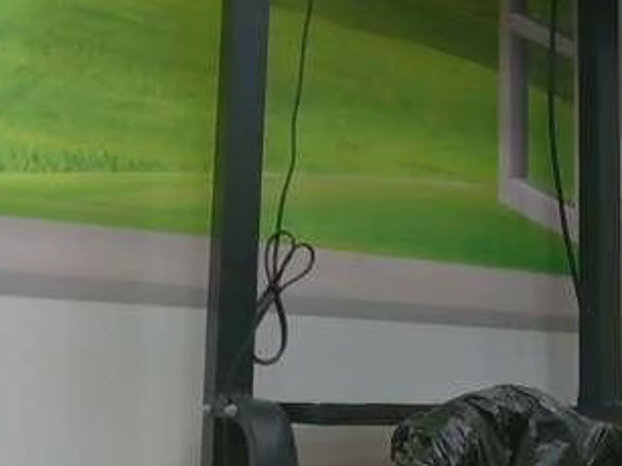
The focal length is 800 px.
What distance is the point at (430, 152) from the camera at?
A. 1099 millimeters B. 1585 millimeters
A. 1099 millimeters
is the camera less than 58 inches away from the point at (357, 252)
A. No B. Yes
B. Yes
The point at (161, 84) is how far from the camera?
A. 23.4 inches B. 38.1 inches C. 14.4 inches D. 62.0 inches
B. 38.1 inches
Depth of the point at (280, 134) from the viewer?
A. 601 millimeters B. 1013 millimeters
B. 1013 millimeters
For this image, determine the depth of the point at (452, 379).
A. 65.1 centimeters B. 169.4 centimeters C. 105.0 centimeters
C. 105.0 centimeters
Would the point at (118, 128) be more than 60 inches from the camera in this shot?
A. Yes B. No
B. No
